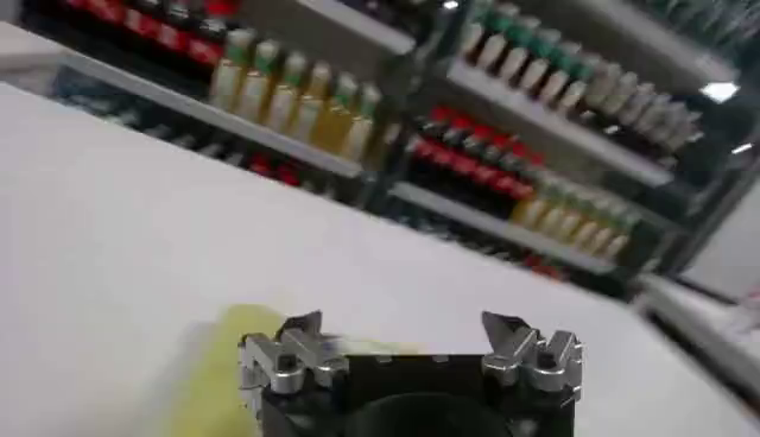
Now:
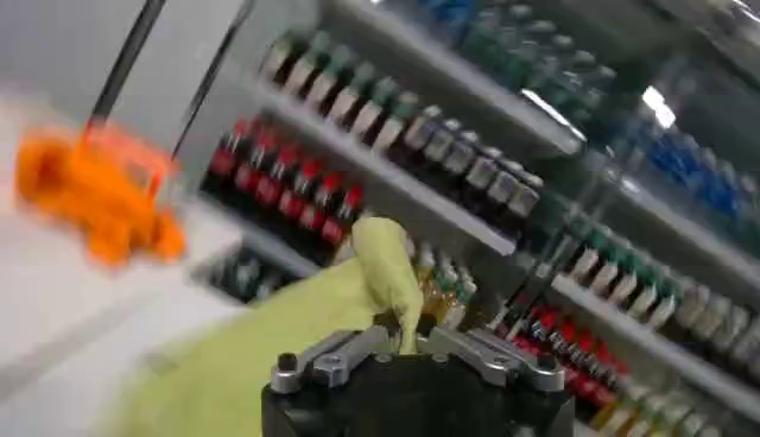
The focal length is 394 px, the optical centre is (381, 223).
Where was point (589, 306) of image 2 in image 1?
[499, 100]
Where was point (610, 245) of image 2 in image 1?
[516, 27]
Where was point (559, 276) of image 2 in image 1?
[461, 67]
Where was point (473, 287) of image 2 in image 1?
[374, 96]
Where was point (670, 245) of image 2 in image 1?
[584, 28]
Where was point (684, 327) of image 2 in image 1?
[593, 107]
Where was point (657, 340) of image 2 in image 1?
[567, 124]
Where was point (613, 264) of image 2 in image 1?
[520, 49]
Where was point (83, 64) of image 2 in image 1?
out of view
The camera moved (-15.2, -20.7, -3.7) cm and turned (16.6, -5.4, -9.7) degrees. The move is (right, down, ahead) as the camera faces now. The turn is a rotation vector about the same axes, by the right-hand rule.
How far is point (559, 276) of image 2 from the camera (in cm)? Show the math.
Match in image 1: (461, 67)
Lens distortion: small
Corrected for the turn = (461, 67) rotated by (-16.6, 5.4, 9.7) degrees = (509, 204)
Disparity in y = 204 - 276 = -72 px
Pixels from centre = 204 - 223 = -19 px
Depth = (focal length · move down - pixels from centre · move ahead) / disparity = (394 · (-20.7) - (-19) · (-3.7)) / (-72) = (-8155.8 - 70.3) / (-72) = -8226.1 / (-72) = 114.3 cm
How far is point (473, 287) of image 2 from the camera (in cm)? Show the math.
Match in image 1: (374, 96)
Lens distortion: small
Corrected for the turn = (374, 96) rotated by (-16.6, 5.4, 9.7) degrees = (422, 217)
Disparity in y = 217 - 287 = -70 px
Pixels from centre = 217 - 223 = -6 px
Depth = (focal length · move down - pixels from centre · move ahead) / disparity = (394 · (-20.7) - (-6) · (-3.7)) / (-70) = (-8155.8 - 22.2) / (-70) = -8178 / (-70) = 116.8 cm
